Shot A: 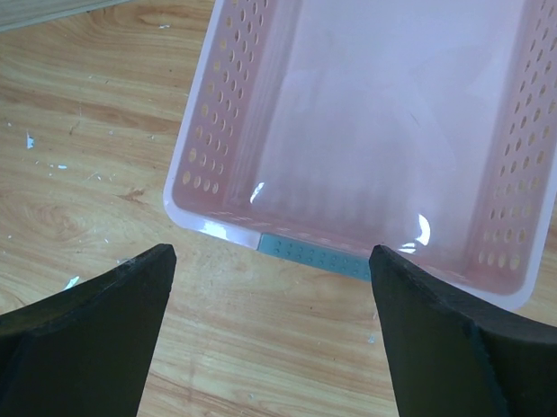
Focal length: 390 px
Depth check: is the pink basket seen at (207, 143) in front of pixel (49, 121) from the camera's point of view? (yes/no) Yes.
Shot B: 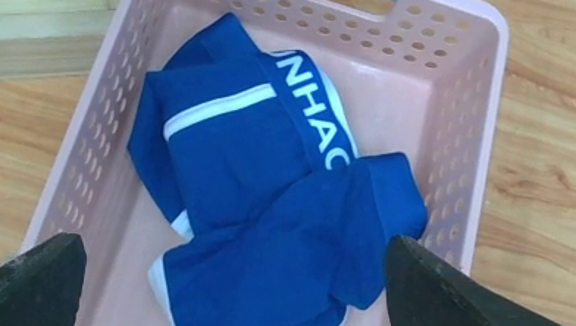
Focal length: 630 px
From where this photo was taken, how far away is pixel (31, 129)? 38.4 centimetres.
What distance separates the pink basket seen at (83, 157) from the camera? 32.2 centimetres.
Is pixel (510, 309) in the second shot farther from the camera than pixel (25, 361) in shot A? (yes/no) Yes.
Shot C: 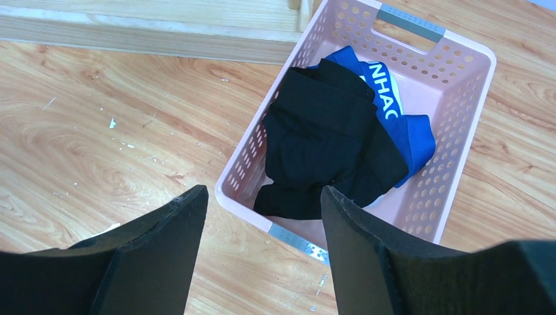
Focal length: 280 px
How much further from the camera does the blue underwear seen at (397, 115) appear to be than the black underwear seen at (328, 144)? 7.2 centimetres.
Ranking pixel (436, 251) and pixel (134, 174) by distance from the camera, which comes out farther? Pixel (134, 174).
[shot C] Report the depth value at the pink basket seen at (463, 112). 32.1 centimetres.
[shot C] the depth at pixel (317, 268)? 32.7 centimetres.
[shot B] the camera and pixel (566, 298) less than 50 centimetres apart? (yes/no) Yes.
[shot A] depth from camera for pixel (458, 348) 7.4 centimetres.
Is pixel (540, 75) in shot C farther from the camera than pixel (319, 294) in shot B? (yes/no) Yes.
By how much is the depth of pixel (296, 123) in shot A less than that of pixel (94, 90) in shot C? 7.9 centimetres.
